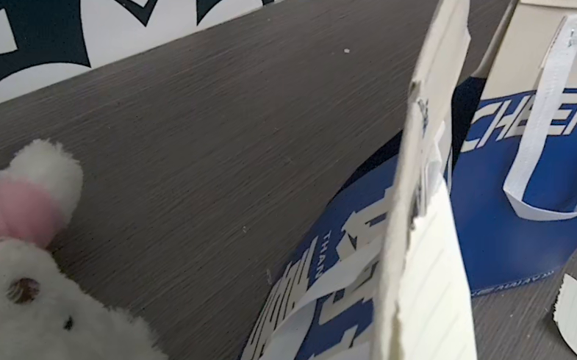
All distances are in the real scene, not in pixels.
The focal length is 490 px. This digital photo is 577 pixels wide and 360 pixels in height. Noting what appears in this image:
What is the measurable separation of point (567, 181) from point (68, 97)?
0.413 meters

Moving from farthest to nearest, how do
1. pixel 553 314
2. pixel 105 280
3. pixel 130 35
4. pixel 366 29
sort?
pixel 366 29, pixel 130 35, pixel 553 314, pixel 105 280

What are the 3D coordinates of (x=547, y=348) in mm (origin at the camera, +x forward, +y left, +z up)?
(378, -213, -130)

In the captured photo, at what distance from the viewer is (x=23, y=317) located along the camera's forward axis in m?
0.241

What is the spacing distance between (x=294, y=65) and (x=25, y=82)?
247mm

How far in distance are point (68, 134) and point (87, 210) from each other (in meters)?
0.076

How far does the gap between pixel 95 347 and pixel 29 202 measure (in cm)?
11.0

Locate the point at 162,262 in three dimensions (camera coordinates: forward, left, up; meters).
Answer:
(0.382, 0.088, -0.056)

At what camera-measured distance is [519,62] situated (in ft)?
0.757

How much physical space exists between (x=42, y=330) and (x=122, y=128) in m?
0.238

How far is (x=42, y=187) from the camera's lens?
1.102 ft

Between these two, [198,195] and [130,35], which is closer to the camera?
[198,195]

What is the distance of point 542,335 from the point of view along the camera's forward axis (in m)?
0.384

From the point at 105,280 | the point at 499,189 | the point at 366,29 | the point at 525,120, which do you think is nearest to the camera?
the point at 525,120

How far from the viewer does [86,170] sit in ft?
1.391

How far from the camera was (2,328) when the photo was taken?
0.235m

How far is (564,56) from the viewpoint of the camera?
9.19 inches

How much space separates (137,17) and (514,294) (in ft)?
1.403

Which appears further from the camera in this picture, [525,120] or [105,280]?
[105,280]

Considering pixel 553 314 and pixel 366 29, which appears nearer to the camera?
pixel 553 314

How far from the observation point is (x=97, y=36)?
48.8 centimetres

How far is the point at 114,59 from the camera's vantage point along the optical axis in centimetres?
51.4

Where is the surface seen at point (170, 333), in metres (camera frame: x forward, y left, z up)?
(0.352, 0.076, -0.096)
